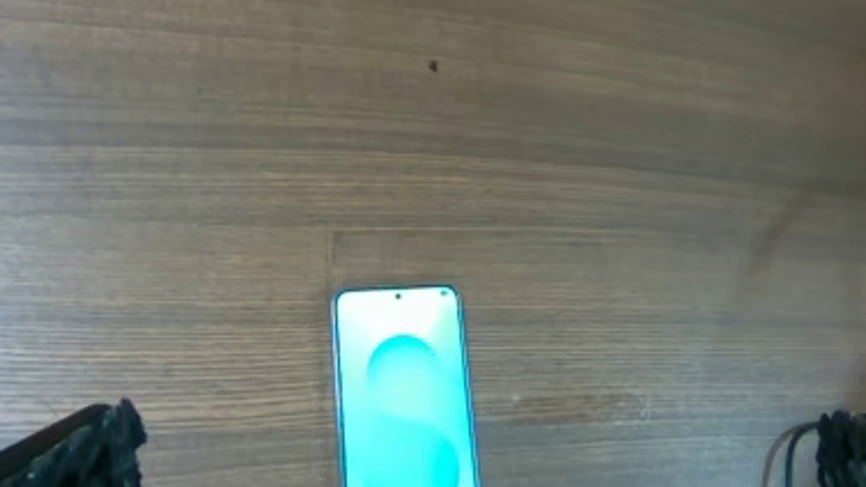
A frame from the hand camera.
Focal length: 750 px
Measured from the fingertips, the phone is 30.0 centimeters away.
